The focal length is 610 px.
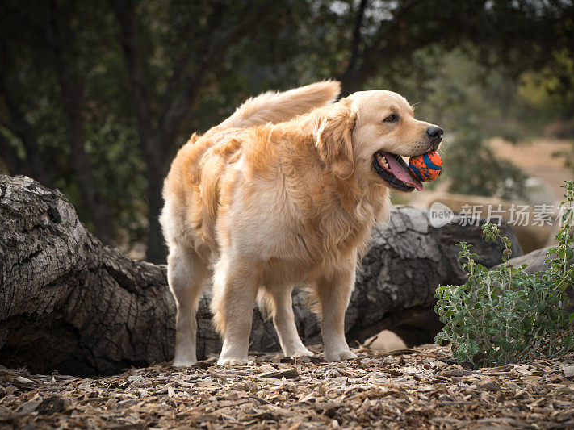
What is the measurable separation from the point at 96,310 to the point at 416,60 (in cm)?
856

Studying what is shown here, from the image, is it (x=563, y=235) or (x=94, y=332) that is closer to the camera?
(x=563, y=235)

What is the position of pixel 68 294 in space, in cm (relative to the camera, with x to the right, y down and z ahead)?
(-147, 53, 408)

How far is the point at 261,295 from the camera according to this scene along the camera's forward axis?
4.68 m

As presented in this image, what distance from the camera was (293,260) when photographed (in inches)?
159

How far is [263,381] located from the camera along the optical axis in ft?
10.7

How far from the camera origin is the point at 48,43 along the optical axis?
29.8 feet

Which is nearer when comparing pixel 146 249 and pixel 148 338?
pixel 148 338

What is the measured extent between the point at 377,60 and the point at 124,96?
14.6 ft

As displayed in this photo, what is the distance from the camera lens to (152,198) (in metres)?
9.72

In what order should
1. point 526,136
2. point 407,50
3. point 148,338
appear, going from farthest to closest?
point 526,136 → point 407,50 → point 148,338

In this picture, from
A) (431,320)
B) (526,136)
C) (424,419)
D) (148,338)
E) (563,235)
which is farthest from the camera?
(526,136)

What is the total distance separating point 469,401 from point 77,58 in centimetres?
961

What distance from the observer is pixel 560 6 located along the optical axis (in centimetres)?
907

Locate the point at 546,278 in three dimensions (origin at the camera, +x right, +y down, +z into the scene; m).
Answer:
(1.53, 0.38, 3.59)

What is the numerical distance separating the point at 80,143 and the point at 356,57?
4.63m

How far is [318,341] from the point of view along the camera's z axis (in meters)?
5.53

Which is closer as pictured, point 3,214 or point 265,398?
point 265,398

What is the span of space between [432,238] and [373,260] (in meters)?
0.58

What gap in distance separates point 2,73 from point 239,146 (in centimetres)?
724

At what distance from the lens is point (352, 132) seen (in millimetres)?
3868

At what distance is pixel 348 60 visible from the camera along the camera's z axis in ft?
33.9

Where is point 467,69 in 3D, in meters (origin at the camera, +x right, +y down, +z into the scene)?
(7.46, -6.02, 25.19)
